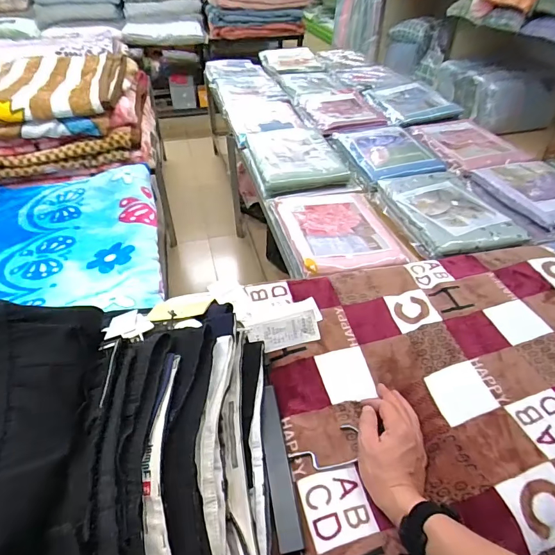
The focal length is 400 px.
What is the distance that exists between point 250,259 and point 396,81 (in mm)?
1293

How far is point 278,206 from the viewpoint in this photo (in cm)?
116.7

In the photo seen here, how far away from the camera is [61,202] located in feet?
3.861

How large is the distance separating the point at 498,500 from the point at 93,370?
52.2 centimetres

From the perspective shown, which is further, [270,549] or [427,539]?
[270,549]

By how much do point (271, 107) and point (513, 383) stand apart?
1678mm

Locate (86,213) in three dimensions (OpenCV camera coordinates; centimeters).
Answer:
(-53.6, -18.1, 112.2)

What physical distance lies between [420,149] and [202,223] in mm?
1187

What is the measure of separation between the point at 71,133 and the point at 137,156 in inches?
7.75

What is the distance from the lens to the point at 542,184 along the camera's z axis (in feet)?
4.720

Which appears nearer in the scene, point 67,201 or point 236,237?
point 67,201

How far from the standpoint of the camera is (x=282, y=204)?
1.177 meters

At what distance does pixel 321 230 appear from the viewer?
1056mm

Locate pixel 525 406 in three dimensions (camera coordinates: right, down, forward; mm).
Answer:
(342, 178, 552)

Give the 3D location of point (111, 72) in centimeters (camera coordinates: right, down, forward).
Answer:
(-63.5, -78.1, 152.7)

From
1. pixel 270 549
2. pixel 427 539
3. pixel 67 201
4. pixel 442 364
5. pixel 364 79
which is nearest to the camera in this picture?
pixel 427 539

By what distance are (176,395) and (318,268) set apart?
1.757 ft

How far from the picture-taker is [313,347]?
629 mm

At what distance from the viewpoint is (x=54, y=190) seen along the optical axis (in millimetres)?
1231

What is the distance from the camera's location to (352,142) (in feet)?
5.122

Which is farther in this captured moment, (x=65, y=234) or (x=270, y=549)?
(x=65, y=234)

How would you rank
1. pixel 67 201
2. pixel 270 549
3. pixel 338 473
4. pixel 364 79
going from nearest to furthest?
pixel 270 549, pixel 338 473, pixel 67 201, pixel 364 79

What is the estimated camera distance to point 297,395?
581 mm
